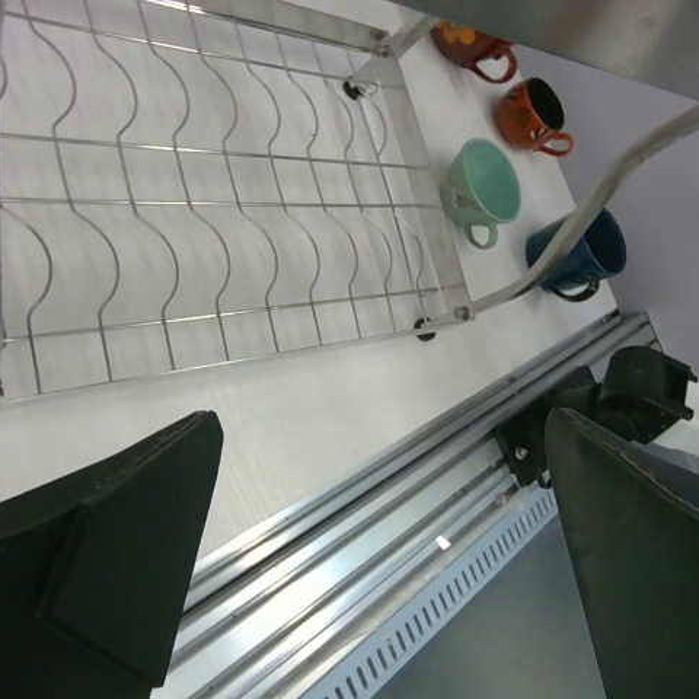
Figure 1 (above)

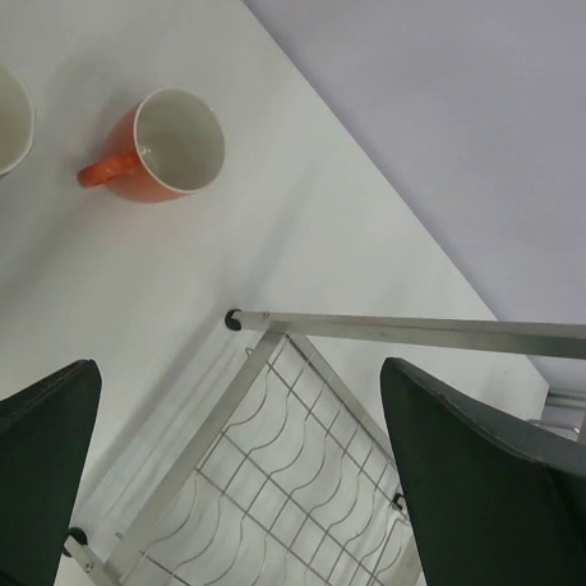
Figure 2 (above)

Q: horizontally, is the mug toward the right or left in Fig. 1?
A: Right
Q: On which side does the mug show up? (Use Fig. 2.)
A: Left
